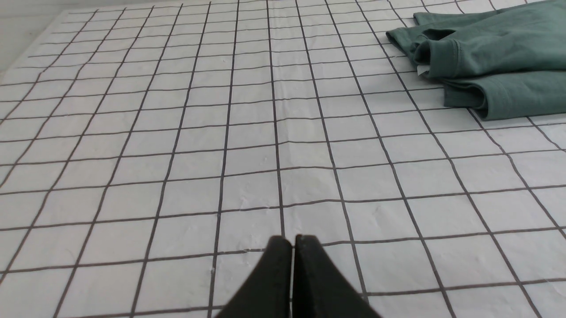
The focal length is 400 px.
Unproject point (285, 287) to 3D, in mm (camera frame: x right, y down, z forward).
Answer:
(0, 27, 86)

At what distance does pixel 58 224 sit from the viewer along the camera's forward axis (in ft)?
1.001

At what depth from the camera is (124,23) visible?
61.8 centimetres

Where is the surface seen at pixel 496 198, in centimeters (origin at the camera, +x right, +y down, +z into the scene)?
(16.0, 2.6, 30.3)

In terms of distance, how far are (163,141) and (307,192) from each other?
15.5 centimetres

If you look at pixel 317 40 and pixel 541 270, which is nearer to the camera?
pixel 541 270

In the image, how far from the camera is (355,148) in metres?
0.358

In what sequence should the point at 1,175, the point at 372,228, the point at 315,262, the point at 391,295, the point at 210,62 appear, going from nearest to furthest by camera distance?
the point at 315,262 → the point at 391,295 → the point at 372,228 → the point at 1,175 → the point at 210,62

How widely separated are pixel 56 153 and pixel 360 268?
29.5 cm

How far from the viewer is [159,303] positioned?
25.1cm

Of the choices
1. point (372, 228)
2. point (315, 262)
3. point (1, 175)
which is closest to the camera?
point (315, 262)

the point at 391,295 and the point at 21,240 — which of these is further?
the point at 21,240

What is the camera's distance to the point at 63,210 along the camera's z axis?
12.46 inches

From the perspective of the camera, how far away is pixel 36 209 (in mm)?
318

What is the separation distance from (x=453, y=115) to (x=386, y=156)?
9.4 centimetres

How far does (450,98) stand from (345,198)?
17.2 cm

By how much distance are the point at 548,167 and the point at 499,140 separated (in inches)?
1.77

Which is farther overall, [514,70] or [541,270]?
[514,70]

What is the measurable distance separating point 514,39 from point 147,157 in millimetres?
373

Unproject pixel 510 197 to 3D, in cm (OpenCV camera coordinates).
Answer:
(17.0, 2.5, 30.3)

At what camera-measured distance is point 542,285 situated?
0.247 meters

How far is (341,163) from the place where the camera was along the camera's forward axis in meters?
0.343

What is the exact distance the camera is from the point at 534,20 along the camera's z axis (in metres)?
0.442
